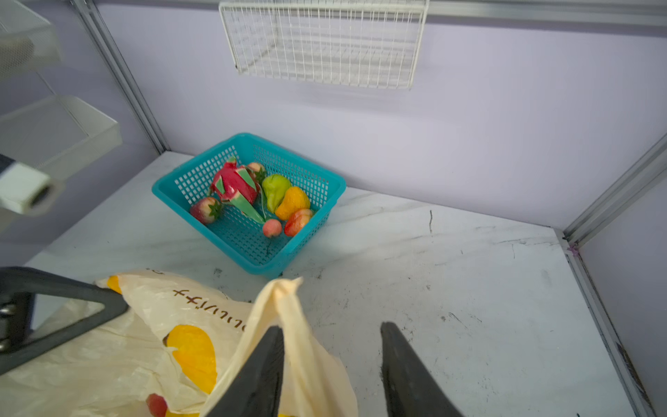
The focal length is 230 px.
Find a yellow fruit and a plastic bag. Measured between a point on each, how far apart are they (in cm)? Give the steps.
Yellow fruit: at (295, 202), depth: about 52.9 cm
Plastic bag: at (98, 375), depth: about 18.8 cm
Difference across the image: about 17.1 cm
Depth difference = 52.9 - 18.8 = 34.1 cm
Straight-line distance = sqrt(difference across the image^2 + depth difference^2) = sqrt(17.1^2 + 34.1^2) = 38.1 cm
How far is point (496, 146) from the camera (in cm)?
48.3
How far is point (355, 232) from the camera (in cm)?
54.1
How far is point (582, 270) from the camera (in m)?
0.494
